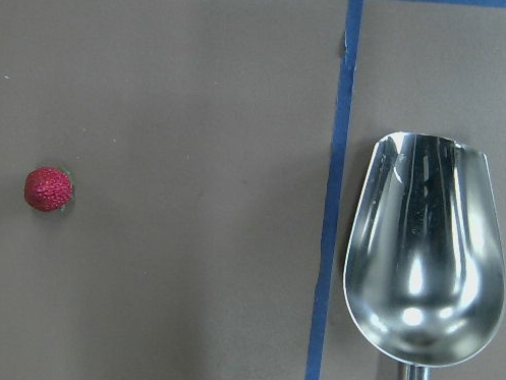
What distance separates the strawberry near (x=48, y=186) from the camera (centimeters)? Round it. 32
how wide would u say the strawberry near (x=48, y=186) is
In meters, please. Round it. 0.03
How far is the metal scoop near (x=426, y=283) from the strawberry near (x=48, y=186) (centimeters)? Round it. 26
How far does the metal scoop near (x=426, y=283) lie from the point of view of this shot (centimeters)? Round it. 30
